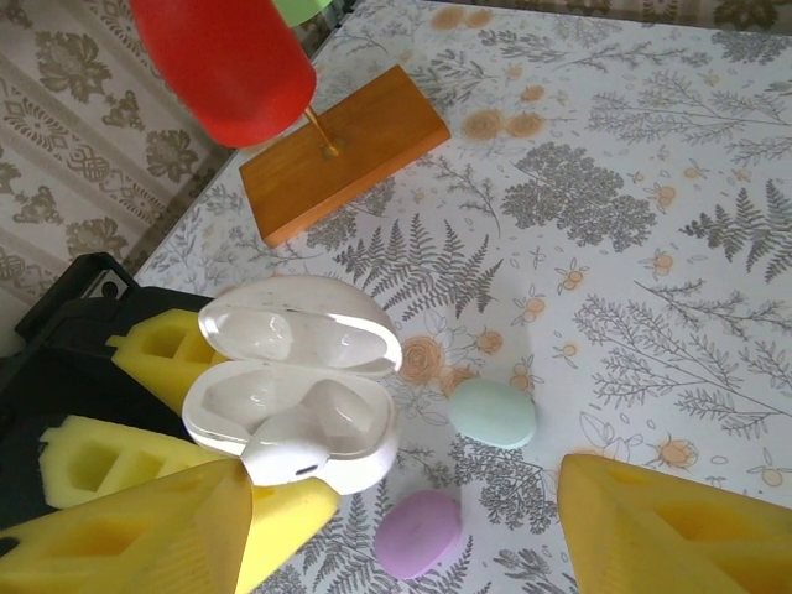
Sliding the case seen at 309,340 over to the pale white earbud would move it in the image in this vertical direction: down.
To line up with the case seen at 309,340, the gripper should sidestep left.
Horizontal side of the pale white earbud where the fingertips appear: right
